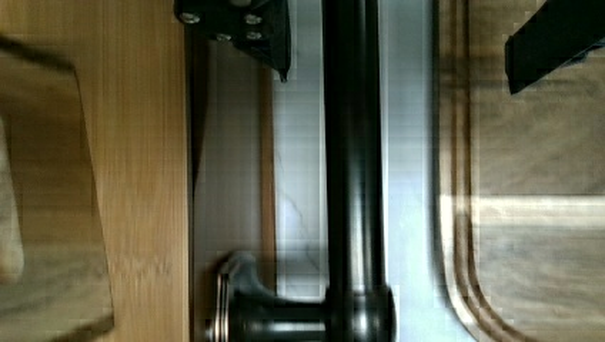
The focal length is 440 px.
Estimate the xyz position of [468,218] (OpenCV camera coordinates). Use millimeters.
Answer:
(80, 26, 220)

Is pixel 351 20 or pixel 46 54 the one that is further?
pixel 351 20

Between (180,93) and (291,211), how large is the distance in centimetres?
13.1

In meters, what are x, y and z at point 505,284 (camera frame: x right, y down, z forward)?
(0.097, 0.058, 0.217)

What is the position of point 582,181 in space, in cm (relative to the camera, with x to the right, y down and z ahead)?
(13.3, 0.7, 21.4)

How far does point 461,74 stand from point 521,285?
0.356 feet

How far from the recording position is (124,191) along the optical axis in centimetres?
12.3

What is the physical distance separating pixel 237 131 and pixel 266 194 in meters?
0.060

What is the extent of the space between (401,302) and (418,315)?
1.1 centimetres

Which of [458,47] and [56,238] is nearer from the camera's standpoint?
[56,238]

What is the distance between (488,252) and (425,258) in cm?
3.1

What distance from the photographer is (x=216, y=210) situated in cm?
14.8

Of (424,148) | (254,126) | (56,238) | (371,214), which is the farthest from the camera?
(424,148)

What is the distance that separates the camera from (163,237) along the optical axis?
4.78 inches

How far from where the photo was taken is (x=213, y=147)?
0.475ft

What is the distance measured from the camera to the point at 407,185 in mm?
235

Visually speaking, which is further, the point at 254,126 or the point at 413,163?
the point at 413,163

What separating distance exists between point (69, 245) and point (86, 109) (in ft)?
0.129

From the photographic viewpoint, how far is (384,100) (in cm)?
23.7

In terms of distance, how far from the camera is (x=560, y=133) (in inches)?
8.51

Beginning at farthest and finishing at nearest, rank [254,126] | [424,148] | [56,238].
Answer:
1. [424,148]
2. [254,126]
3. [56,238]

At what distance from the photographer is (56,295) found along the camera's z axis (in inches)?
4.03

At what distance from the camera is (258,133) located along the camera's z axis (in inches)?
8.79
